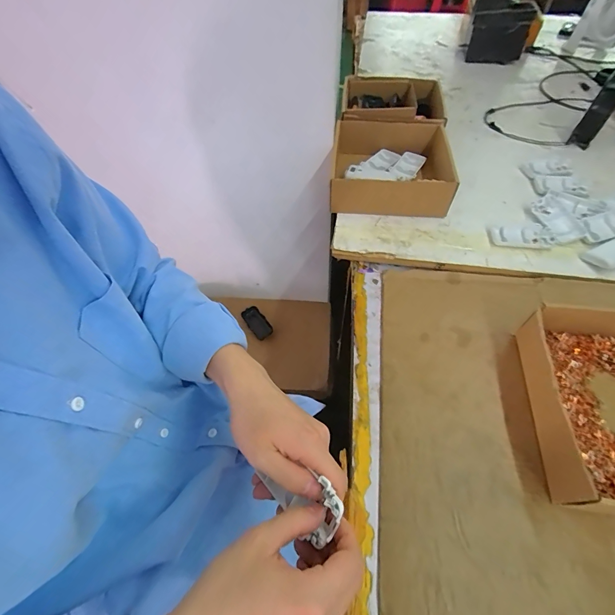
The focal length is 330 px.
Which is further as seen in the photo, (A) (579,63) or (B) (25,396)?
(A) (579,63)

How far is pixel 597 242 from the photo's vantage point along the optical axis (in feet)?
1.697

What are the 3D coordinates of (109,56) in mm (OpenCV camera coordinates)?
(-322, -409, 530)

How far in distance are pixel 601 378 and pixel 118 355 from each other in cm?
56.3

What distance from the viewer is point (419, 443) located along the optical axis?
376 millimetres

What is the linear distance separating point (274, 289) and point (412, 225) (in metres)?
0.470

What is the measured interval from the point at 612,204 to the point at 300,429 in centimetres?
65.9

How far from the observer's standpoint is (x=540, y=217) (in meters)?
0.556

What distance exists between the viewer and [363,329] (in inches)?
18.63

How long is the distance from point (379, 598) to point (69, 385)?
0.330 meters

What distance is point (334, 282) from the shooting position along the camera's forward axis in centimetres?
94.6

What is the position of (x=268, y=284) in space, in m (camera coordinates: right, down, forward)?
(-0.109, -0.065, 0.913)

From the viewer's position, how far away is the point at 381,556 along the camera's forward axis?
0.320 metres

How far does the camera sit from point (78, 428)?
25.2 centimetres

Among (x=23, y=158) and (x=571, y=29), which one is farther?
(x=571, y=29)

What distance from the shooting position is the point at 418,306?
49.0cm

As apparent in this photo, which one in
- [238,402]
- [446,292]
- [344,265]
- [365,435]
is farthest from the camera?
[344,265]

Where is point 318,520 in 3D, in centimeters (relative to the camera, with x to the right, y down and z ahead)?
(0.8, 16.4, 25.1)

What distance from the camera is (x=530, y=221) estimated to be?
54.6cm

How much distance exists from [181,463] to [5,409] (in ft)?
0.734

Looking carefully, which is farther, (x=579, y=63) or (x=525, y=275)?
(x=579, y=63)

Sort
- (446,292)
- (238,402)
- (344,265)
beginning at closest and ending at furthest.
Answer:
(238,402) → (446,292) → (344,265)

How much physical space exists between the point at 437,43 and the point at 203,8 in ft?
2.527
